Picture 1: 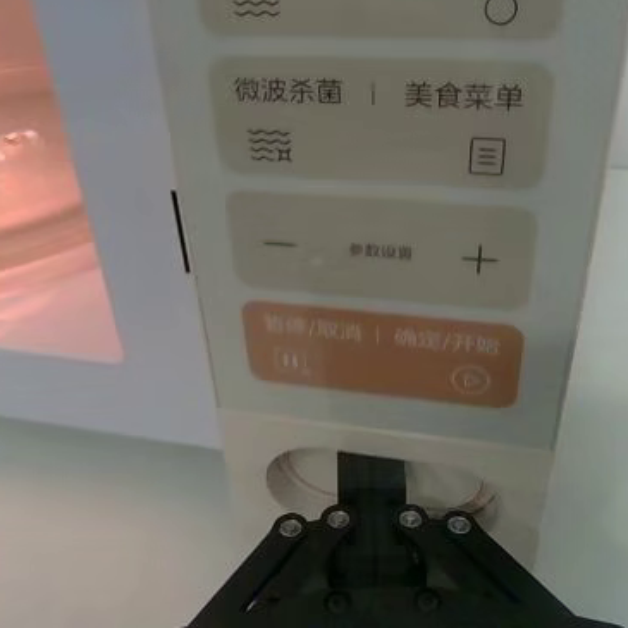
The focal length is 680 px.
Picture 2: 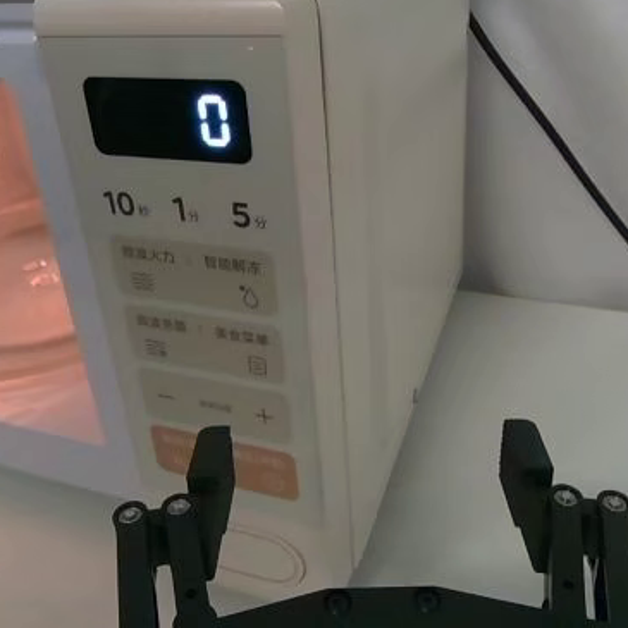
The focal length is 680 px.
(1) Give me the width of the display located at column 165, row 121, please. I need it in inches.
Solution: 0.9 in
